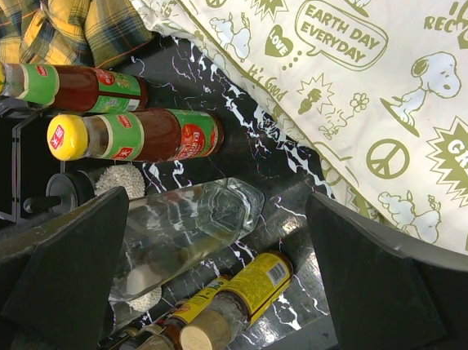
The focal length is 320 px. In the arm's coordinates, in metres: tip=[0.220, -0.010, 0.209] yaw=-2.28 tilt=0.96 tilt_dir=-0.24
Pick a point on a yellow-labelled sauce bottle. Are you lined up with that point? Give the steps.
Yellow-labelled sauce bottle: pixel (243, 300)
Where the gripper would land if lowered straight down: (318, 169)
Offset right in the image ≈ -0.036 m
Offset up in the image ≈ -0.102 m
Image right, in the arm's axes = (cos(yaw), sin(yaw)) = (cos(-2.28), sin(-2.28)) = (-0.651, -0.759)
Image up, in the arm's axes = (-sin(yaw), cos(yaw)) = (0.759, -0.651)
Move = offset right * image right + offset up * image up = -0.036 * (-0.651, -0.759) + (-0.102) * (0.759, -0.651) = (-0.054, 0.094) m
New position = tip + move = (0.220, -0.010) + (-0.054, 0.094) = (0.166, 0.084) m
Distance to move = sqrt((-0.054)^2 + 0.094^2) = 0.108 m
Lined up (within 0.02 m)? 0.108 >= 0.02, so no
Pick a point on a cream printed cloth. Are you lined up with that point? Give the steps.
Cream printed cloth: pixel (354, 48)
Where the gripper would land if lowered straight down: (318, 169)
Offset right in the image ≈ 0.037 m
Offset up in the image ≈ 0.100 m
Image right, in the arm's axes = (cos(yaw), sin(yaw)) = (cos(-2.28), sin(-2.28)) = (-0.651, -0.759)
Image up, in the arm's axes = (-sin(yaw), cos(yaw)) = (0.759, -0.651)
Move = offset right * image right + offset up * image up = 0.037 * (-0.651, -0.759) + 0.100 * (0.759, -0.651) = (0.052, -0.093) m
New position = tip + move = (0.220, -0.010) + (0.052, -0.093) = (0.272, -0.103) m
Distance to move = sqrt(0.052^2 + (-0.093)^2) = 0.107 m
Lined up (within 0.02 m)? 0.107 >= 0.02, so no
